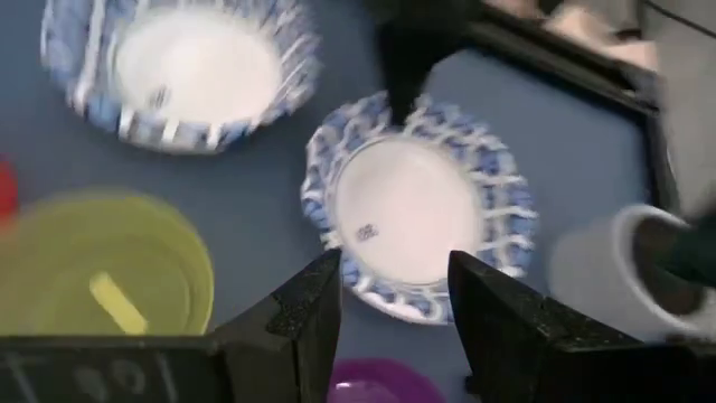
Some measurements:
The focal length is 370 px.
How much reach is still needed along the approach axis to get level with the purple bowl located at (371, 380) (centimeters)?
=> 8.5
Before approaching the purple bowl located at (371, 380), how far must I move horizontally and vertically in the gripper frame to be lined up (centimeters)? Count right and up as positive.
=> (-0.3, -13.5)
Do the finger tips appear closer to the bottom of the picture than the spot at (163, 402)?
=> no
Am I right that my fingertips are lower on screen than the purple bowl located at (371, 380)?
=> no
